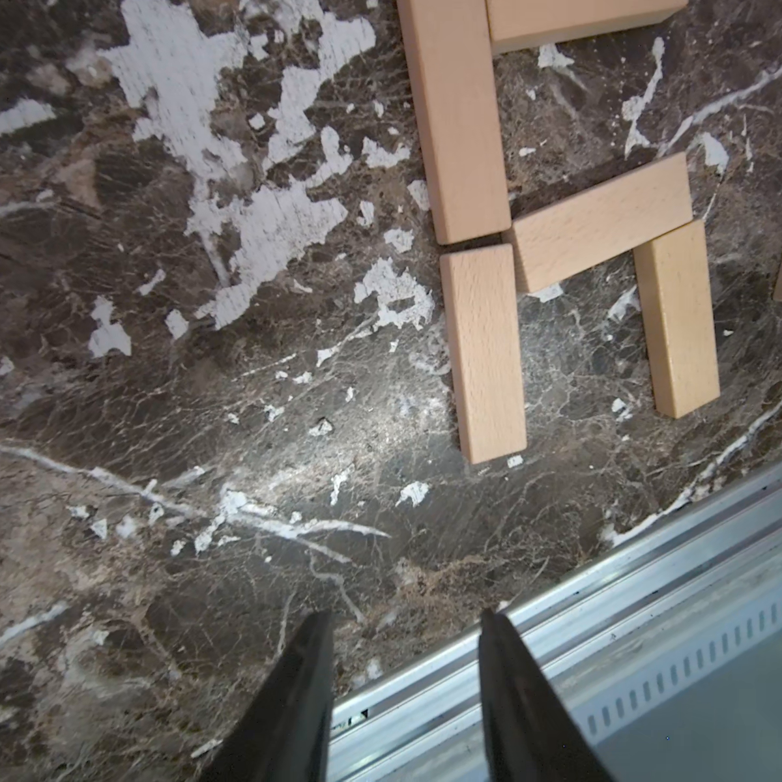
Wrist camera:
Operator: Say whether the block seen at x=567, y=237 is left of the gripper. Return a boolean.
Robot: False
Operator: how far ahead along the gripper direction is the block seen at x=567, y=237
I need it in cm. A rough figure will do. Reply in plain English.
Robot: Roughly 13cm ahead of the tips.
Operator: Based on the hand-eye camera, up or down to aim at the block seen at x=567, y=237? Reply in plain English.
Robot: In the picture, up.
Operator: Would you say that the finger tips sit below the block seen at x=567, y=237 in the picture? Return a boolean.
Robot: True.
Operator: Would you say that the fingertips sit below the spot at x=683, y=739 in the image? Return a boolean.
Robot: False.
